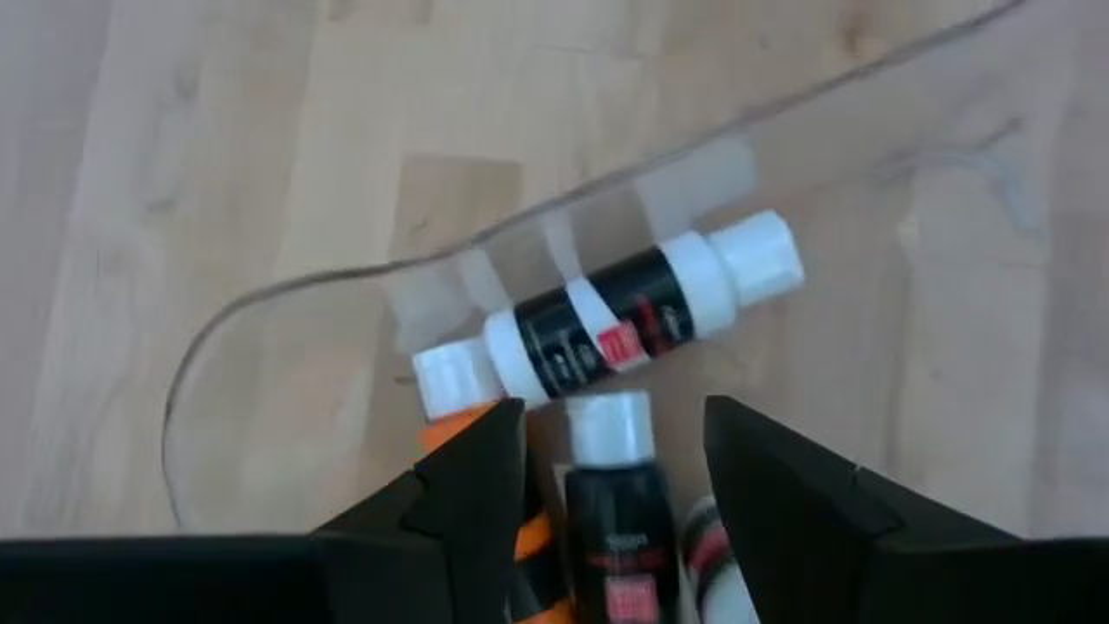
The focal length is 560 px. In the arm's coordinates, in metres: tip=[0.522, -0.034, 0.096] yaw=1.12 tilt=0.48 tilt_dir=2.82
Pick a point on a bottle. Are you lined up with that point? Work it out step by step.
Bottle: at (609, 477)
Spot straight below the gripper: (607, 407)
Error right in the image ≈ -0.001 m
Error up in the image ≈ -0.019 m
Image right, in the arm's axes = (cos(yaw), sin(yaw)) = (cos(1.12), sin(1.12)) = (0.436, 0.900)
Image up, in the arm's axes = (-sin(yaw), cos(yaw)) = (-0.900, 0.436)
Move = error right × image right + error up × image up = -0.001 × (0.436, 0.900) + (-0.019) × (-0.900, 0.436) = (0.017, -0.009) m
Goal = tip + move = (0.522, -0.034) + (0.017, -0.009) = (0.539, -0.043) m
Distance to move = √(0.017² + (-0.009)²) = 0.019 m
Lined up (within 0.02 m)? 0.019 < 0.02, so yes
